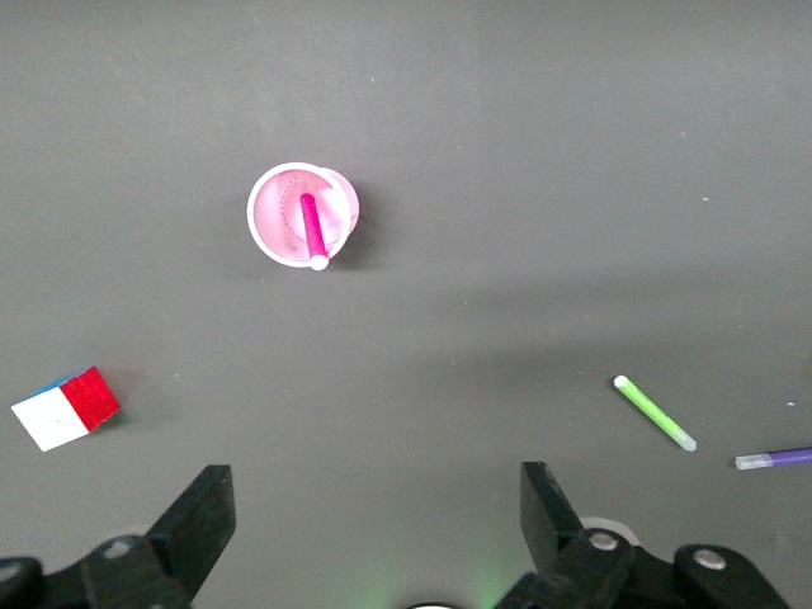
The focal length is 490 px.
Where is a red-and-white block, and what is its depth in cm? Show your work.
Position in the image: (74, 405)
Edge pixels: (52, 384), (82, 435)
Size in the image = sqrt((82 - 52)^2 + (435 - 384)^2) = 59 px
Real size ≈ 6.4 cm
Distance from the camera = focal length * real size / size in the image = 490 * 6.4 / 59 = 53.2 cm
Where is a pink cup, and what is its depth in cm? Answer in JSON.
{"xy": [277, 225], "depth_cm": 49.0}
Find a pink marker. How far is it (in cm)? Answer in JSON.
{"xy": [320, 260], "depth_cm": 42.2}
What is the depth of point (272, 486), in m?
0.615
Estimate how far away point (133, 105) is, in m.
0.497
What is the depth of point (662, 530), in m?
0.625
